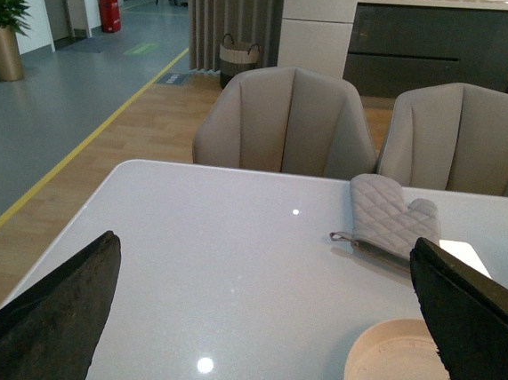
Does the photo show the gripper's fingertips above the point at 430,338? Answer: yes
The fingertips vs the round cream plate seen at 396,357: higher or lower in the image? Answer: higher
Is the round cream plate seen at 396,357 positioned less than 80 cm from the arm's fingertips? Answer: yes
